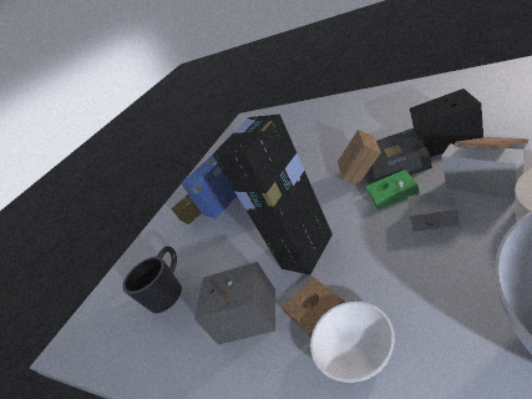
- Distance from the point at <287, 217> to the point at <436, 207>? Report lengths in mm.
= 212
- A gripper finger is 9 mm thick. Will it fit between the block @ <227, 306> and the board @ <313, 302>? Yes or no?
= Yes
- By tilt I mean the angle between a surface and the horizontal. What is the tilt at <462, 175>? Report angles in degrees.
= 90
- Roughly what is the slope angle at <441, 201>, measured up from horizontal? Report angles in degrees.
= 0
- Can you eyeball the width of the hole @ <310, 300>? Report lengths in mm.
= 26
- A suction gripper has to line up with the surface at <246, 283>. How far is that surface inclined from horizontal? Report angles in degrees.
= 0
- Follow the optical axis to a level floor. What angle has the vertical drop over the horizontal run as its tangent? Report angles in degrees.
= 33
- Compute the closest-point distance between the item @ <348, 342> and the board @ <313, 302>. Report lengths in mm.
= 12
